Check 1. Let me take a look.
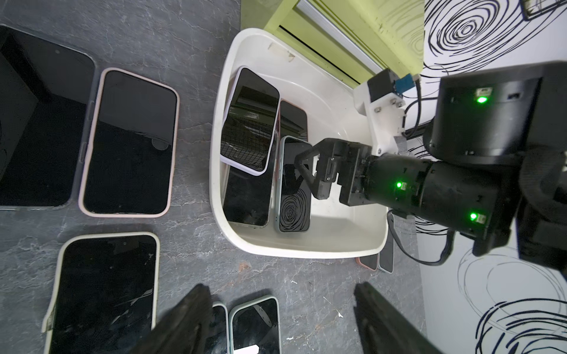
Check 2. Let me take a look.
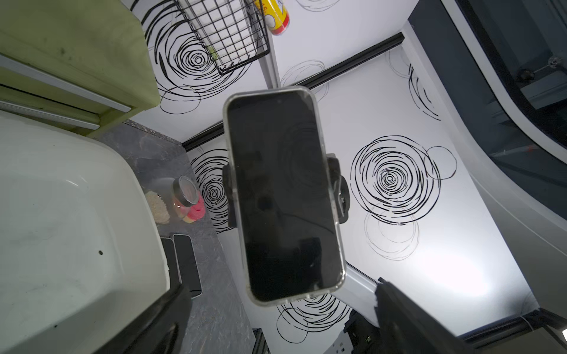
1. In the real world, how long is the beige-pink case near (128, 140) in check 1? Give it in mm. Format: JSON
{"result_mm": 153}
